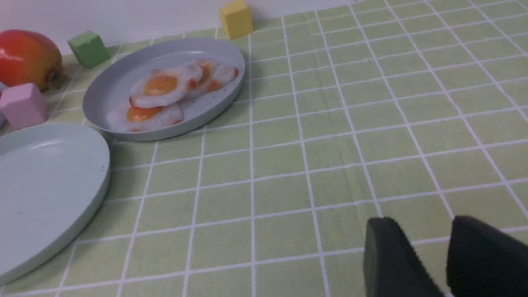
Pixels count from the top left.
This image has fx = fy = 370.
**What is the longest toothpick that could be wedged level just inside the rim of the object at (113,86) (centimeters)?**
17.5

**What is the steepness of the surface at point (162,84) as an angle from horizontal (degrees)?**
4

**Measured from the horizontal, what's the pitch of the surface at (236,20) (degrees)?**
90

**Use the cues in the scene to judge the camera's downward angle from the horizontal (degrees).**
42

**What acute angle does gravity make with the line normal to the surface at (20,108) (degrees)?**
88

